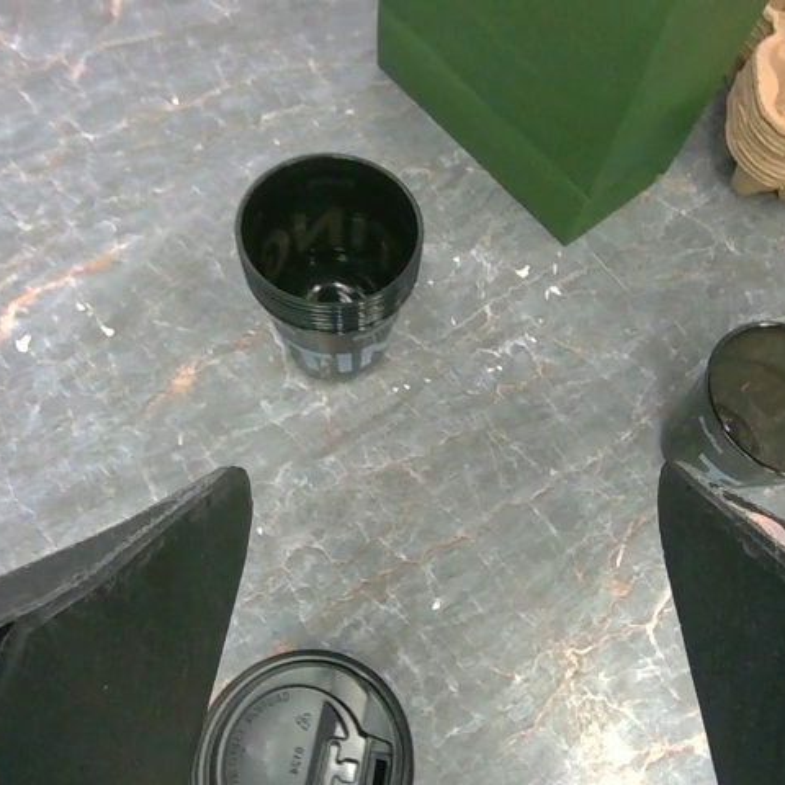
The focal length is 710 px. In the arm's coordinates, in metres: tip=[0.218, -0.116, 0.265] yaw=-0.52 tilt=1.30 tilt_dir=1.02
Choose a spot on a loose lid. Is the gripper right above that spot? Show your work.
Loose lid: at (305, 726)
Going straight down, the gripper lands at: (400, 622)
Error right in the image ≈ -0.042 m
Error up in the image ≈ -0.051 m
Image right, in the arm's axes = (cos(yaw), sin(yaw)) = (cos(-0.52), sin(-0.52)) = (0.868, -0.497)
Image up, in the arm's axes = (-sin(yaw), cos(yaw)) = (0.497, 0.868)
Move = error right · image right + error up · image up = -0.042 · (0.868, -0.497) + (-0.051) · (0.497, 0.868) = (-0.062, -0.023) m
Goal = tip + move = (0.218, -0.116) + (-0.062, -0.023) = (0.156, -0.139) m
Length of the move = √((-0.062)² + (-0.023)²) = 0.066 m
Lined up (within 0.02 m)? 0.066 ≥ 0.02, so no
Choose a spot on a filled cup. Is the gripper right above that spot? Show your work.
Filled cup: at (766, 416)
Going straight down, the gripper lands at: (400, 622)
Error right in the image ≈ 0.208 m
Error up in the image ≈ 0.111 m
Image right, in the arm's axes = (cos(yaw), sin(yaw)) = (cos(-0.52), sin(-0.52)) = (0.868, -0.497)
Image up, in the arm's axes = (-sin(yaw), cos(yaw)) = (0.497, 0.868)
Move = error right · image right + error up · image up = 0.208 · (0.868, -0.497) + 0.111 · (0.497, 0.868) = (0.236, -0.007) m
Goal = tip + move = (0.218, -0.116) + (0.236, -0.007) = (0.454, -0.123) m
Length of the move = √(0.236² + (-0.007)²) = 0.236 m
Lined up (within 0.02 m)? 0.236 ≥ 0.02, so no
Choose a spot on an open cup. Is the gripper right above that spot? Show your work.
Open cup: at (329, 260)
Going straight down, the gripper lands at: (400, 622)
Error right in the image ≈ -0.048 m
Error up in the image ≈ 0.198 m
Image right, in the arm's axes = (cos(yaw), sin(yaw)) = (cos(-0.52), sin(-0.52)) = (0.868, -0.497)
Image up, in the arm's axes = (-sin(yaw), cos(yaw)) = (0.497, 0.868)
Move = error right · image right + error up · image up = -0.048 · (0.868, -0.497) + 0.198 · (0.497, 0.868) = (0.057, 0.196) m
Goal = tip + move = (0.218, -0.116) + (0.057, 0.196) = (0.275, 0.080) m
Length of the move = √(0.057² + 0.196²) = 0.204 m
Lined up (within 0.02 m)? 0.204 ≥ 0.02, so no
